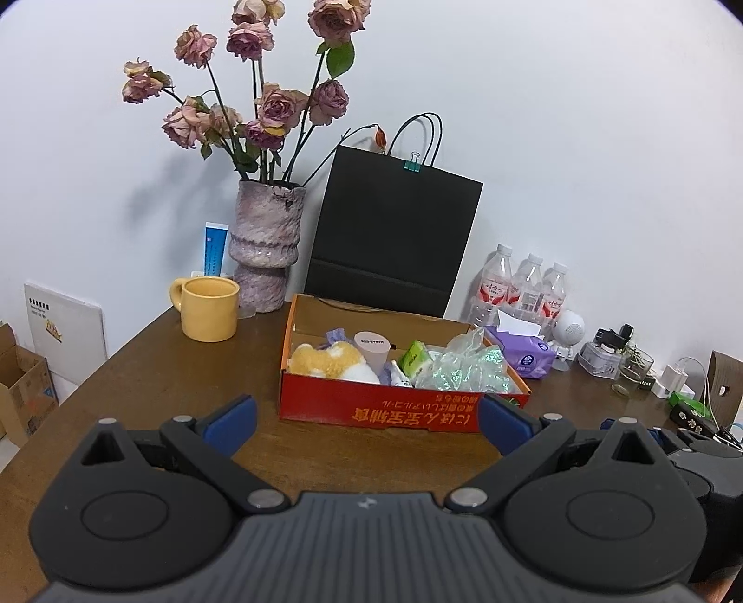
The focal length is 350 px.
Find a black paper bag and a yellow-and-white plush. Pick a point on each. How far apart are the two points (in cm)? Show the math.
Black paper bag: pixel (393, 229), depth: about 57.2 cm
Yellow-and-white plush: pixel (339, 361), depth: about 44.6 cm
Offset across the image: about 21.8 cm
Depth offset = 57.2 - 44.6 = 12.6 cm
Distance = sqrt(offset across the image^2 + depth offset^2) = sqrt(21.8^2 + 12.6^2) = 25.2 cm
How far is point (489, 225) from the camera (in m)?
0.683
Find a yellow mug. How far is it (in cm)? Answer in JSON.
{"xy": [205, 302], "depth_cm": 47.5}
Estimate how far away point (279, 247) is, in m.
0.594
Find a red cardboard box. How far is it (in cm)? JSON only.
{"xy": [305, 398], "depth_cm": 38.1}
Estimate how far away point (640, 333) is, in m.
0.774
